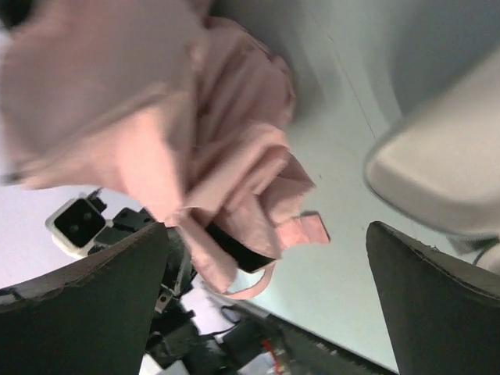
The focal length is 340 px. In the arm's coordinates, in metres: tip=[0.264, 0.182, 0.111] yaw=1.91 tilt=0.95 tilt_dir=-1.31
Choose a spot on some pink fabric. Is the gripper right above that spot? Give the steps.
Pink fabric: pixel (146, 98)
Where the gripper would land: (410, 143)
Gap right in the image ~ -0.075 m
Gap up in the image ~ 0.034 m
Image right, in the arm's axes = (cos(yaw), sin(yaw)) = (cos(1.91), sin(1.91)) = (-0.333, 0.943)
Image up, in the arm's axes = (-sin(yaw), cos(yaw)) = (-0.943, -0.333)
Move = gap right * image right + gap up * image up = -0.075 * (-0.333, 0.943) + 0.034 * (-0.943, -0.333) = (-0.007, -0.082) m
Goal = tip + move = (0.264, 0.182) + (-0.007, -0.082) = (0.257, 0.100) m
Distance to move = sqrt((-0.007)**2 + (-0.082)**2) = 0.082 m
Lined up (within 0.02 m)? 0.082 >= 0.02, so no
